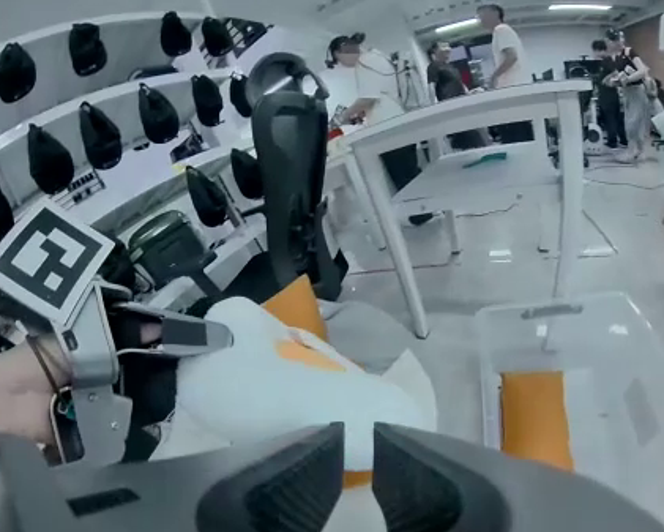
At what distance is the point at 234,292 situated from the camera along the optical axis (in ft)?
3.358

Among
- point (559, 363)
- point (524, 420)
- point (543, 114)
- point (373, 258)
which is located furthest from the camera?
point (373, 258)

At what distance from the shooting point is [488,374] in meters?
0.413

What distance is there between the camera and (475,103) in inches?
15.52

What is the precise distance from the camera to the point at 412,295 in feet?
2.752

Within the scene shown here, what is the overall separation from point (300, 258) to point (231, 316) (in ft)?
1.972

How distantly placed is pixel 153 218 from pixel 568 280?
1.512 metres

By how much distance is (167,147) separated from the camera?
1449 millimetres

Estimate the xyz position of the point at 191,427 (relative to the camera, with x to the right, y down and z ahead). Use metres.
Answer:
(-0.518, 0.542, 0.671)

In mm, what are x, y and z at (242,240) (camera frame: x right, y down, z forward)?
(-430, -127, 1134)

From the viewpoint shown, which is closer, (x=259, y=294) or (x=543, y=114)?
(x=543, y=114)

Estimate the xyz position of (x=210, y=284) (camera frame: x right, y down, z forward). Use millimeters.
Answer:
(-402, 53, 755)

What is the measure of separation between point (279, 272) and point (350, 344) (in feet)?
1.041

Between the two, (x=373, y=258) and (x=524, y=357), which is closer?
(x=524, y=357)

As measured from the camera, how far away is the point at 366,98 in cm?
139.2

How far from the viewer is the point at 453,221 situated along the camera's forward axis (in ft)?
4.254

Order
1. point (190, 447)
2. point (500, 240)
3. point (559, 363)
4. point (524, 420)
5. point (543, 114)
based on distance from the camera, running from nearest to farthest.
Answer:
point (543, 114) → point (524, 420) → point (559, 363) → point (190, 447) → point (500, 240)

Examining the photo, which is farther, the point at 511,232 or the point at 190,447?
the point at 511,232

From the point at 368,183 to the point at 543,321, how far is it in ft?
2.092

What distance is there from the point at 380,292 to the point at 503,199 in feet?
3.111

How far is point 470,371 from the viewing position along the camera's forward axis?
2.293 ft

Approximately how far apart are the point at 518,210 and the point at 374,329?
170.2 cm

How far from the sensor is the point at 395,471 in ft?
0.237
